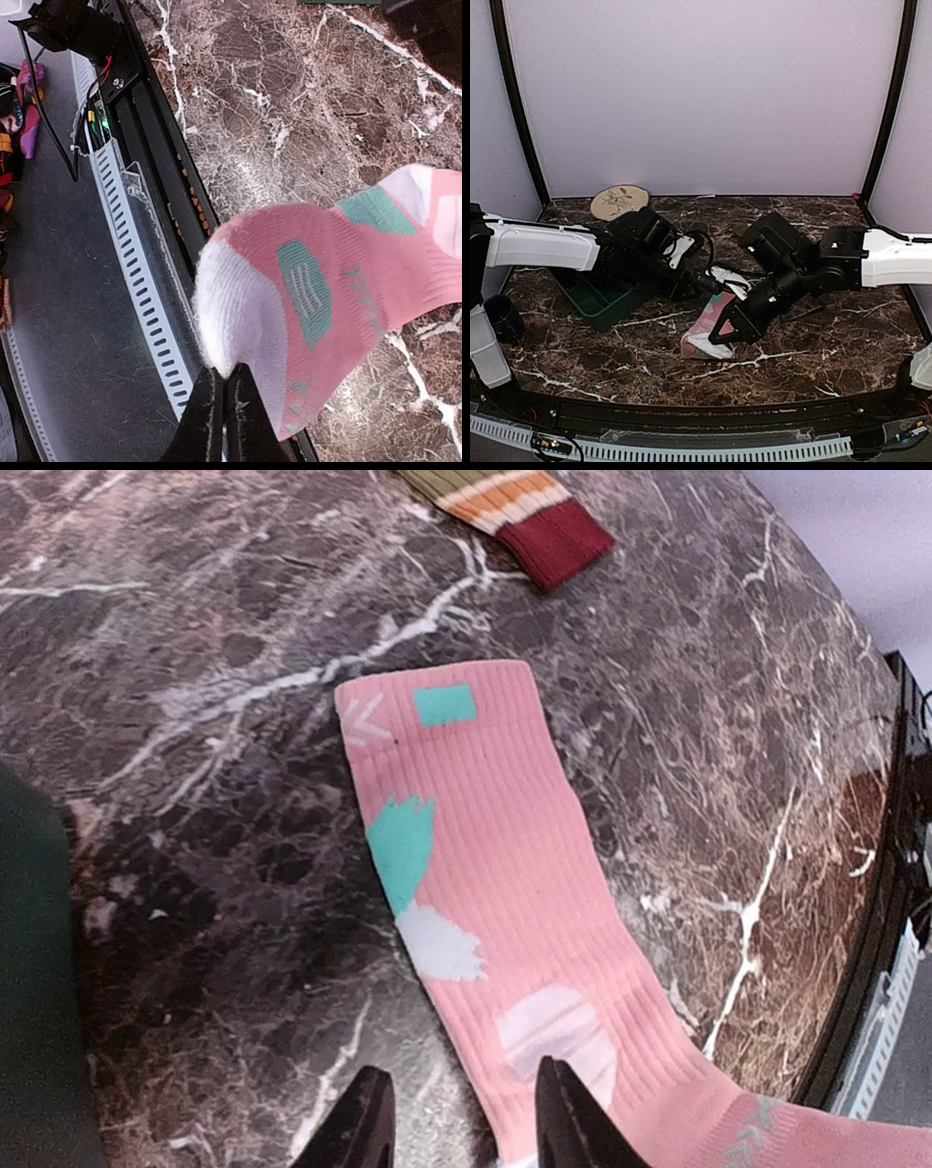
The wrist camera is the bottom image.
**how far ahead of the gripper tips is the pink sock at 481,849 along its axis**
0.10 m

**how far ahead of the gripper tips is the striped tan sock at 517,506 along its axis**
0.21 m

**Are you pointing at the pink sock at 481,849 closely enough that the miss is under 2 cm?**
yes

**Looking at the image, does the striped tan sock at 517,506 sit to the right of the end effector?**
yes

